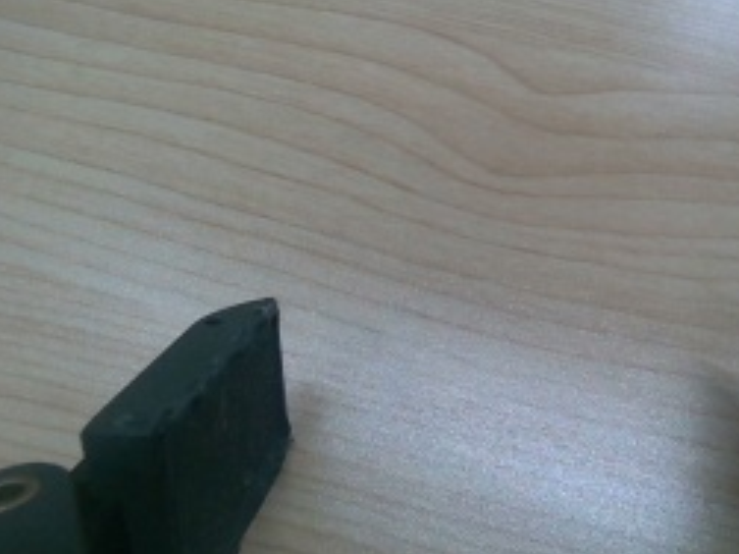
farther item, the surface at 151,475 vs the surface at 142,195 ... surface at 142,195
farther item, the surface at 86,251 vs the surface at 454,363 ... surface at 86,251
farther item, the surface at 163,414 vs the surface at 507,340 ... surface at 507,340
